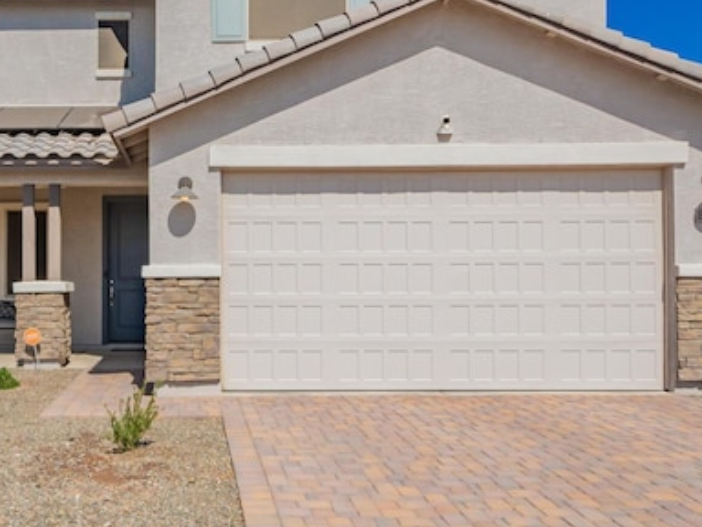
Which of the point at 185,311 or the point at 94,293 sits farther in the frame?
the point at 94,293

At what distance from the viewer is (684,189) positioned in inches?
374

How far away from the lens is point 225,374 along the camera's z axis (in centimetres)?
936

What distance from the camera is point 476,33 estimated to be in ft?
30.7

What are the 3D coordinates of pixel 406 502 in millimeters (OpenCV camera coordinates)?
(403, 1756, 5623)

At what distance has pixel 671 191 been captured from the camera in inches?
375

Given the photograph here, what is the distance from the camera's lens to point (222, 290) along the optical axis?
924 centimetres

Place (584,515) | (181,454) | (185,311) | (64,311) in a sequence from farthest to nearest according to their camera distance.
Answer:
(64,311) > (185,311) > (181,454) > (584,515)

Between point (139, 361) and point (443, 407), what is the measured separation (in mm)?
5813

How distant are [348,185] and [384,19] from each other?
2096 mm

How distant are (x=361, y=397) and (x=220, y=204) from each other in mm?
2967

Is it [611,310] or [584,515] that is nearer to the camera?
[584,515]

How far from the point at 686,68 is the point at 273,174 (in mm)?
5197

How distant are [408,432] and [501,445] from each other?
95 centimetres

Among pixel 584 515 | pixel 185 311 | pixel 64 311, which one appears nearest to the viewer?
pixel 584 515

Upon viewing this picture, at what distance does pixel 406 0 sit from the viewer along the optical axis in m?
9.09

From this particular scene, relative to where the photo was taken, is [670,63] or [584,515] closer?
[584,515]

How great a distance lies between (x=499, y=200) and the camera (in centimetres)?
957

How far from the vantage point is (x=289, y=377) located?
9.44 meters

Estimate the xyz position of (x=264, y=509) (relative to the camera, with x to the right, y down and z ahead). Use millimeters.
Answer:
(-629, 1760, 5402)

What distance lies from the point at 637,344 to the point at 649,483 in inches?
151

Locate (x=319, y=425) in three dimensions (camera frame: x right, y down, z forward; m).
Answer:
(-0.35, 1.69, 7.90)

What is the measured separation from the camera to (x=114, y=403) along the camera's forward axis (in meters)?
9.00
